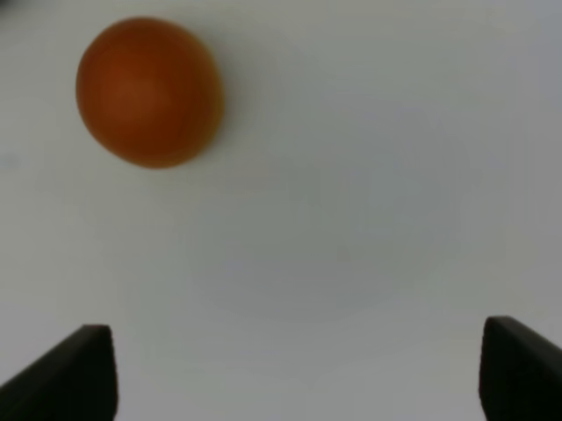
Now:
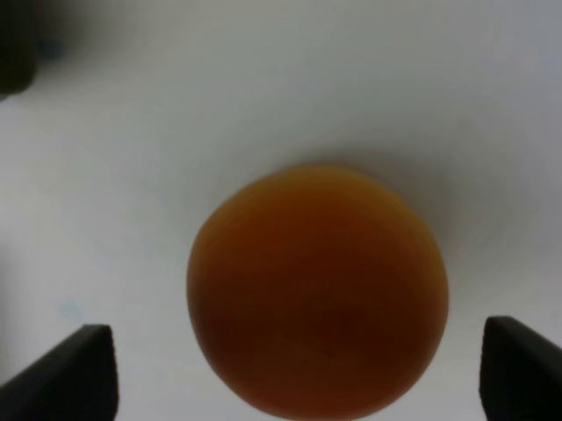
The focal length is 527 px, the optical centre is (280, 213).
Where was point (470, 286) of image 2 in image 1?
[246, 110]
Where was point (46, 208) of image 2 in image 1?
out of view
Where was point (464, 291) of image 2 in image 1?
[244, 114]
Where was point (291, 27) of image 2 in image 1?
out of view
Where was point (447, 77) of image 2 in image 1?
out of view
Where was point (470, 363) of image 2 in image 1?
[259, 164]
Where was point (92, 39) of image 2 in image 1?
out of view
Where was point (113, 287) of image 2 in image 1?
[20, 144]
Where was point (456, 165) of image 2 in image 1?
[221, 37]
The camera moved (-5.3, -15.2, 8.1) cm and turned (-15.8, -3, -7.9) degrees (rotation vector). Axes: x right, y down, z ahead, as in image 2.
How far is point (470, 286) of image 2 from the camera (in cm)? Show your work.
Same point in image 1: (246, 110)
Lens distortion: small
Corrected for the turn = (246, 110) rotated by (15.8, 3, 7.9) degrees = (298, -55)
Shift in y = -55 - 286 = -341 px
Pixels from centre = -55 - 213 = -268 px
Depth = (focal length * move down - pixels from centre * move ahead) / shift = (527 * (-15.2) - (-268) * 8.1) / (-341) = (-8010.4 - (-2170.8)) / (-341) = -5839.6 / (-341) = 17.1 cm
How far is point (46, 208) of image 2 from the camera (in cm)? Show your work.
Same point in image 1: out of view, so can't triangulate
Estimated depth: about 17.4 cm
